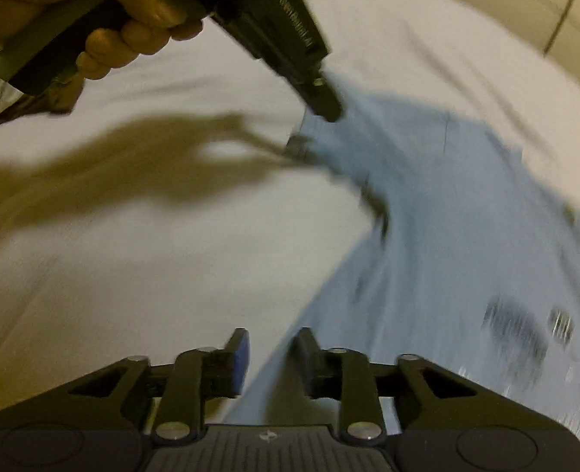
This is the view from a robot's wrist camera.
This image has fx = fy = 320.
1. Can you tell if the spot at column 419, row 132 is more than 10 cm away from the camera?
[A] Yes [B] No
A
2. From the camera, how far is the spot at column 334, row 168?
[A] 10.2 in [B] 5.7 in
A
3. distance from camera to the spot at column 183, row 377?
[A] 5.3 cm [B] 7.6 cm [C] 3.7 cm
B
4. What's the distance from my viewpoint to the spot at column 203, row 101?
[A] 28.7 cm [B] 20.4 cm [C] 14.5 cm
A
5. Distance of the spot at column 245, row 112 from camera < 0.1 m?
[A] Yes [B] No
B
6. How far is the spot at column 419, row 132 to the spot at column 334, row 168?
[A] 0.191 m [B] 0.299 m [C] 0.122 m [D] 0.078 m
C
